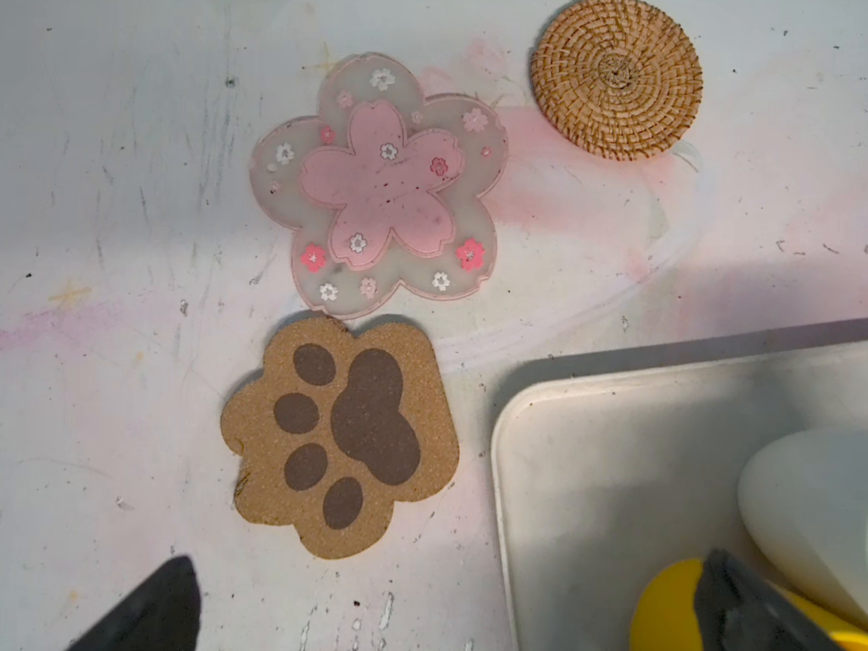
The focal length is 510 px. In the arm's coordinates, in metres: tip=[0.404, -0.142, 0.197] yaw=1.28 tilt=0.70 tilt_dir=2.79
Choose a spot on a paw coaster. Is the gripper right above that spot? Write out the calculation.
Paw coaster: at (339, 439)
Going straight down, the gripper lands at: (425, 462)
Error right in the image ~ -0.046 m
Error up in the image ~ 0.012 m
Image right, in the arm's axes = (cos(yaw), sin(yaw)) = (cos(1.28), sin(1.28)) = (0.287, 0.958)
Image up, in the arm's axes = (-sin(yaw), cos(yaw)) = (-0.958, 0.287)
Move = error right * image right + error up * image up = -0.046 * (0.287, 0.958) + 0.012 * (-0.958, 0.287) = (-0.025, -0.041) m
Target = tip + move = (0.404, -0.142) + (-0.025, -0.041) = (0.379, -0.183) m
Distance to move = sqrt((-0.025)**2 + (-0.041)**2) = 0.048 m
Lined up (within 0.02 m)? 0.048 >= 0.02, so no
